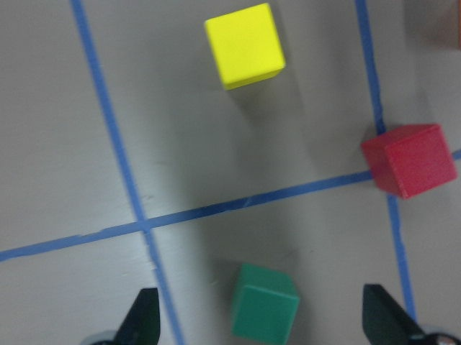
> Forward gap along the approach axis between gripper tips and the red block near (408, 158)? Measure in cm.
Roughly 11.6 centimeters ahead of the tips.
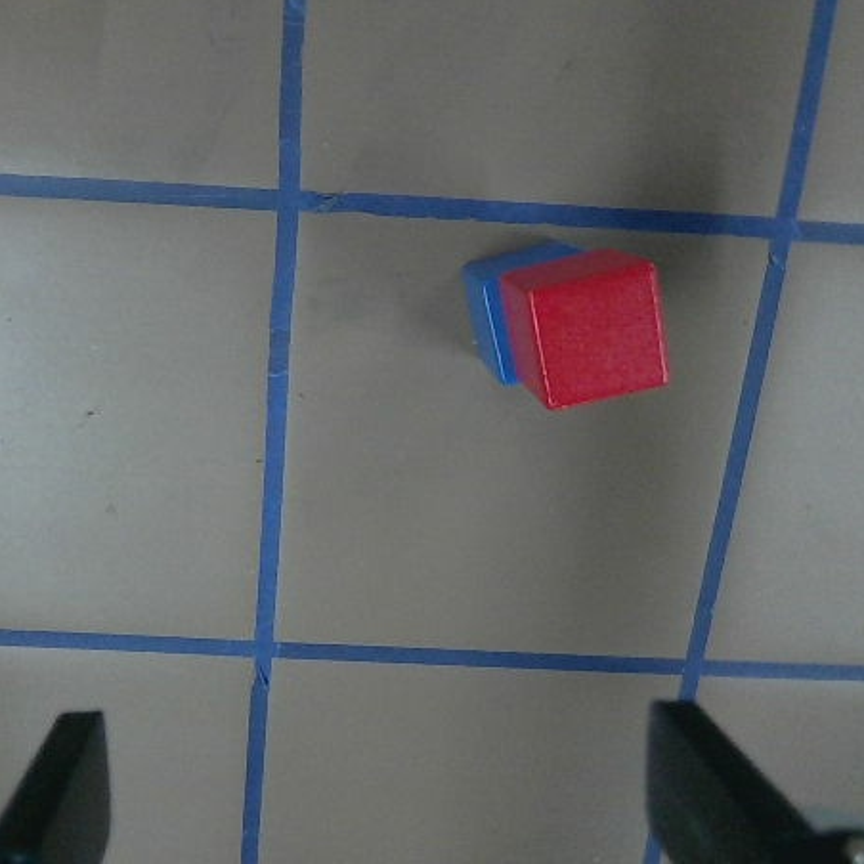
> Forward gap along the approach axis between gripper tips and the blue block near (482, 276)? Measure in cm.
Roughly 24.5 centimeters ahead of the tips.
